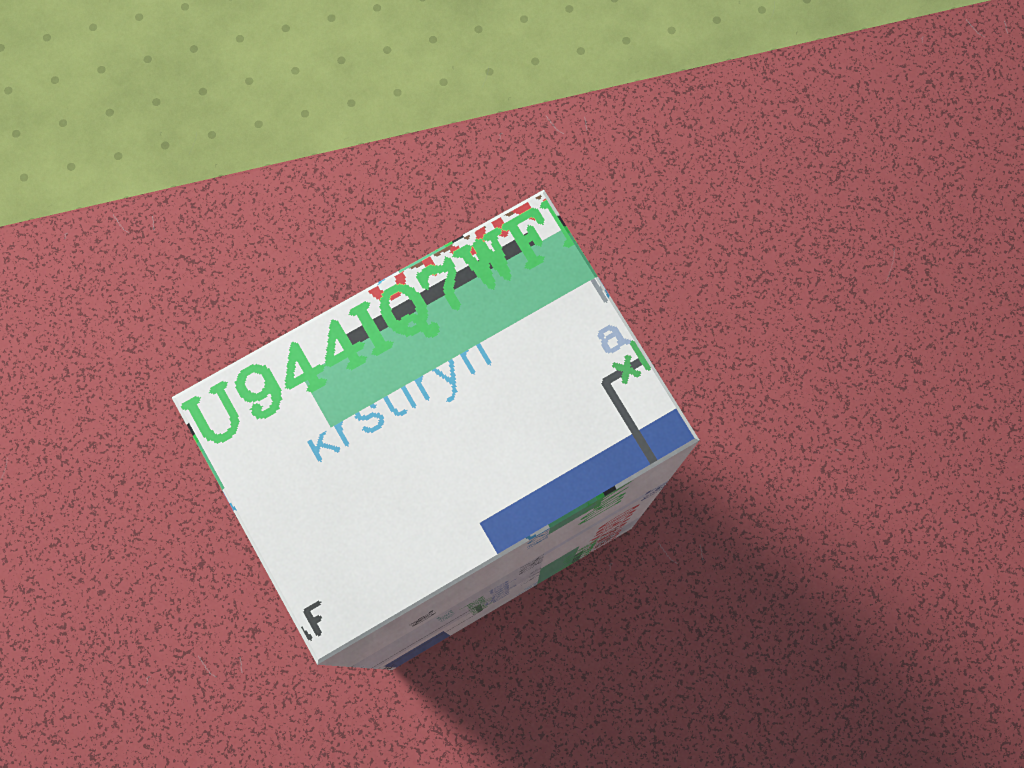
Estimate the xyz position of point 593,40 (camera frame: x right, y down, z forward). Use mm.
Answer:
(70, -296, 1204)

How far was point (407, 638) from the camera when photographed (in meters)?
0.363

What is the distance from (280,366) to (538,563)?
10.8 cm

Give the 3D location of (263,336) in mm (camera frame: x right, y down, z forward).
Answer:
(-86, -16, 486)

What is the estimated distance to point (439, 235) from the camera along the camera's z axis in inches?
19.44

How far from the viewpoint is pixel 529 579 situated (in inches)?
16.49

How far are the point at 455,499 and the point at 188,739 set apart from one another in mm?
211

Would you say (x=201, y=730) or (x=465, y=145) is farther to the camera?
(x=465, y=145)

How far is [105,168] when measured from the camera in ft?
3.877

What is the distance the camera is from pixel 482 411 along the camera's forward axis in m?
0.297

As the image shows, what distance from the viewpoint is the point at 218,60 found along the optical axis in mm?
1202

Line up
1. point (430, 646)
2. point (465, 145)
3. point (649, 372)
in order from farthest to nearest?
point (465, 145)
point (430, 646)
point (649, 372)

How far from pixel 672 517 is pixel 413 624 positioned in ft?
0.534

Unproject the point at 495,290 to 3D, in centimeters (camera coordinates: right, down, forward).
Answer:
(-0.4, -2.0, 30.3)

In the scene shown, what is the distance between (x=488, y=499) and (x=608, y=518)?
0.077 meters

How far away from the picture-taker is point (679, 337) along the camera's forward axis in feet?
1.594

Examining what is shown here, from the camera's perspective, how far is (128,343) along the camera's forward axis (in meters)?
0.486

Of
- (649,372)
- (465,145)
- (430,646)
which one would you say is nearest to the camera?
(649,372)

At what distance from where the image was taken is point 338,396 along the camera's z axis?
0.298 metres

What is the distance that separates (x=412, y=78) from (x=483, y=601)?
86.9 centimetres

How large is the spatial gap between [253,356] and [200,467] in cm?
18.7

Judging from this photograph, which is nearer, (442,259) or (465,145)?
(442,259)

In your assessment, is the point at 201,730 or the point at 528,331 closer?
the point at 528,331
